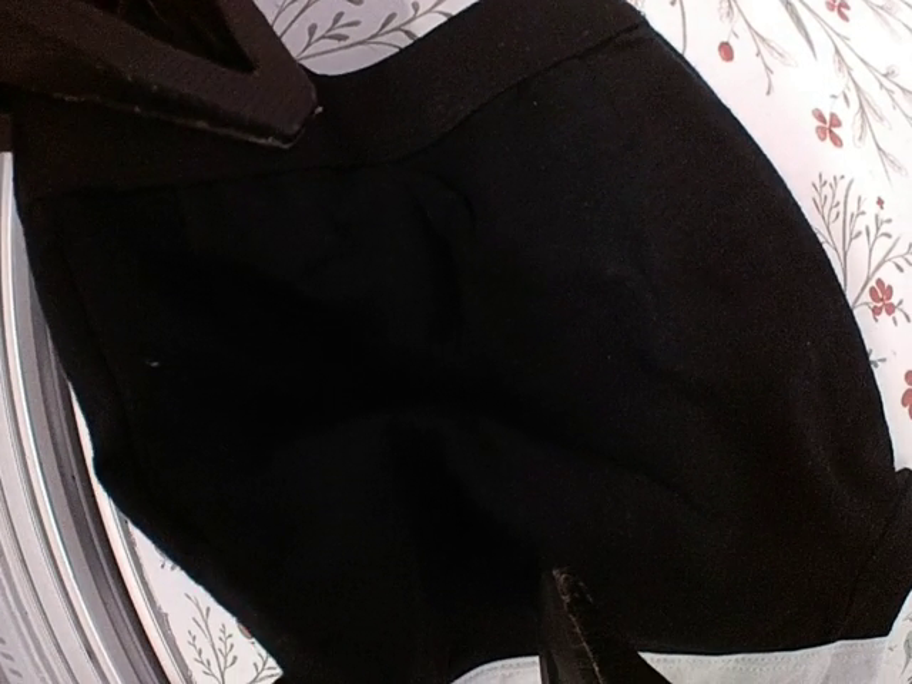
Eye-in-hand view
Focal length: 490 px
the black cloth near (422, 362) left/right from fingers:
0.010 m to the left.
measured depth of the black cloth near (422, 362):
0.121 m.
